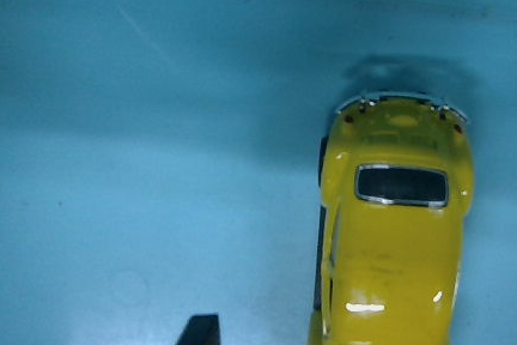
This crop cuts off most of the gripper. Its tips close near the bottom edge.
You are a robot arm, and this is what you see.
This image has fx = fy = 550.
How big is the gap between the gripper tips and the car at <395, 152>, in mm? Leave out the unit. 52
